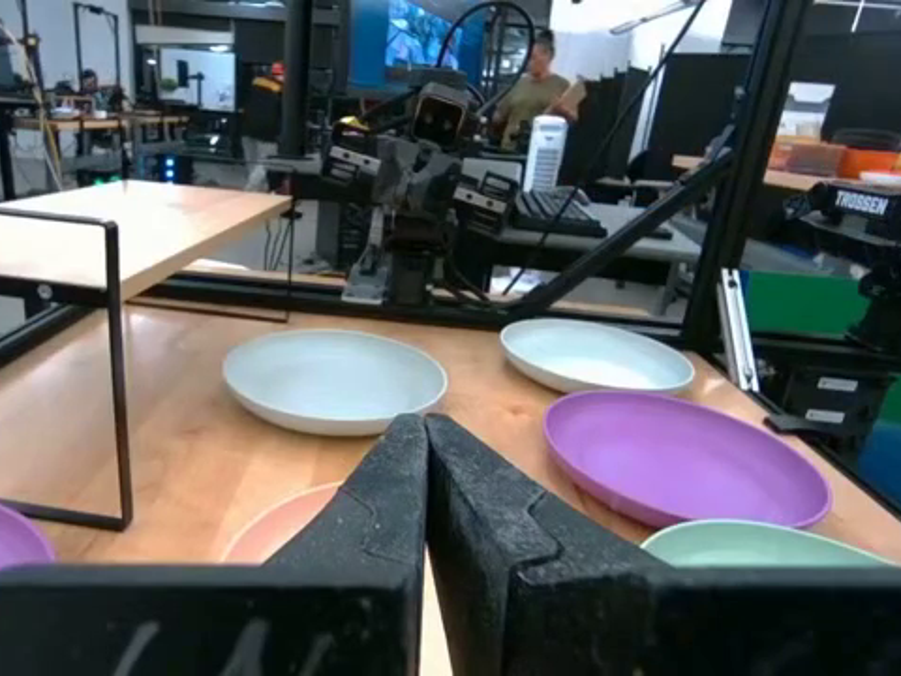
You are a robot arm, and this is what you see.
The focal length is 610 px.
In gripper coordinates, the offset from the fingertips to the mint green plate at (719,541) is 0.197 m to the right, 0.174 m down and 0.198 m forward.
The planar move that aligns the end effector with the purple plate at (669,459) is 0.228 m to the right and 0.193 m down.
Looking down the gripper's axis, the fingertips are behind the purple plate at (669,459) by 0.324 m.
